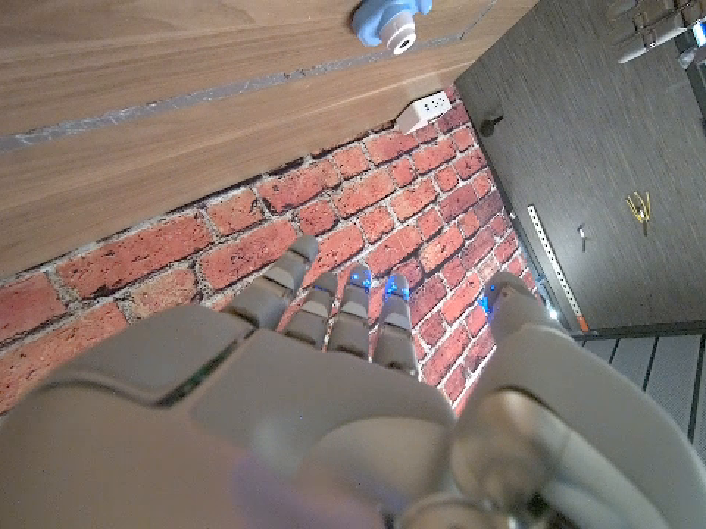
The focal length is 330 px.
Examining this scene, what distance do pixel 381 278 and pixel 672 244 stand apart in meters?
1.76

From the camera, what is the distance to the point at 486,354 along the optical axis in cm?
85.0

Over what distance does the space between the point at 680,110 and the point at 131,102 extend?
2.01 metres

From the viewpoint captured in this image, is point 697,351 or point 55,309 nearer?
point 55,309

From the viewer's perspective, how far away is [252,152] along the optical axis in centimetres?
51.4

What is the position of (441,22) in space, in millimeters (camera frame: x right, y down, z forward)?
(131, -324, 477)

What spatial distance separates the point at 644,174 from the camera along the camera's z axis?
151.0 cm

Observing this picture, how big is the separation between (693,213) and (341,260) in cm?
182.6

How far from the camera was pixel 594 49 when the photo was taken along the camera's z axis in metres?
1.48

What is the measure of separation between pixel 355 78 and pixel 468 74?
1774mm

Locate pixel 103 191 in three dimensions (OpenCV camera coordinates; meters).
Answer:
(-0.270, -0.072, 0.384)

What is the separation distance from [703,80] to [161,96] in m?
1.98

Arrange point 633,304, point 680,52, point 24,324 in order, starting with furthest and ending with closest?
point 633,304
point 680,52
point 24,324

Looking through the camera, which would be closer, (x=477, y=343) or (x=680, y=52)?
(x=477, y=343)

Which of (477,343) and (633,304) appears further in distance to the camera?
(633,304)

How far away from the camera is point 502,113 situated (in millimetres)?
1872

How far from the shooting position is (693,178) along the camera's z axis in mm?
1394

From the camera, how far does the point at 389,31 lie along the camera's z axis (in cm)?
33.5

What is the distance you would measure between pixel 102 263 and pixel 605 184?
208.5 centimetres

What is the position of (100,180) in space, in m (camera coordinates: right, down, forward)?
(-0.258, -0.080, 0.363)

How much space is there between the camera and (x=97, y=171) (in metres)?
0.35

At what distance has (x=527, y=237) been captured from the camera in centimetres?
205.6

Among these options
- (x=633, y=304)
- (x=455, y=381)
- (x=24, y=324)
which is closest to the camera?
(x=24, y=324)
